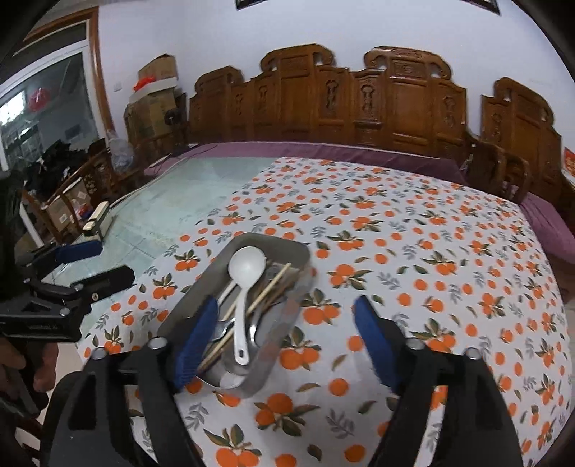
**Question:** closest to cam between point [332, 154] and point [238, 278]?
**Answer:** point [238, 278]

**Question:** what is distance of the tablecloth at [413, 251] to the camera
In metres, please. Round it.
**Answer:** 0.33 meters

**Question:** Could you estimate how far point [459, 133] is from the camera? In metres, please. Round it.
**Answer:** 0.82 meters

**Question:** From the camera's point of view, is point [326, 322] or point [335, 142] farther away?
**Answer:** point [335, 142]

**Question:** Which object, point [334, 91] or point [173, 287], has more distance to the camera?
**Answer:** point [334, 91]

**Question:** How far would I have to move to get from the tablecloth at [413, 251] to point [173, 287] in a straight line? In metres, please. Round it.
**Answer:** 0.41 meters

